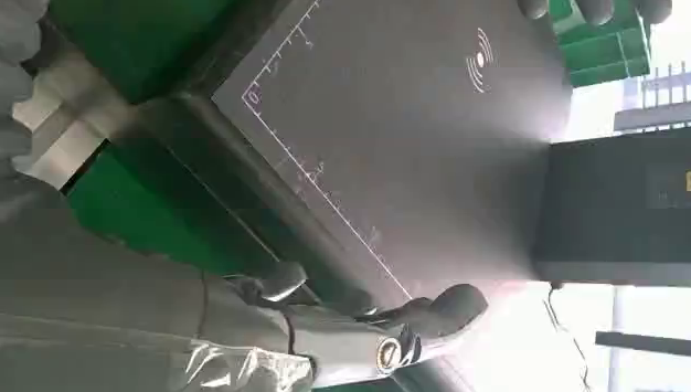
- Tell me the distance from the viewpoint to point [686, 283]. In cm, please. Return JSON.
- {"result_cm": 36.0}
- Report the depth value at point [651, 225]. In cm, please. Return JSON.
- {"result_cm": 38.0}
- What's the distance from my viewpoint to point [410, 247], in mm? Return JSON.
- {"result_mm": 277}
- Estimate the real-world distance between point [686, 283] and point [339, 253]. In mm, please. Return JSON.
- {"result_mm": 295}
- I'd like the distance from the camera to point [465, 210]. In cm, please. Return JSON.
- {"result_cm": 33.4}
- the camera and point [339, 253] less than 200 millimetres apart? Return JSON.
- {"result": false}
